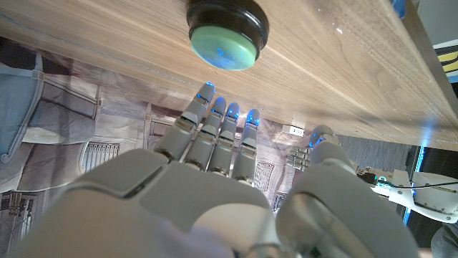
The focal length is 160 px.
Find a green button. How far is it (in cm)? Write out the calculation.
Position in the image: (220, 46)
Edge pixels: (191, 37), (255, 59)
Size in the image = √((255 − 191)² + (59 − 37)²) = 68 px
Real size ≈ 6.2 cm
Distance from the camera = focal length × real size ÷ size in the image = 160 × 6.2 ÷ 68 = 14.6 cm
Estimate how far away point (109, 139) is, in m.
0.648
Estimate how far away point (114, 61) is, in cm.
44.8
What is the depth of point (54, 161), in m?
0.578
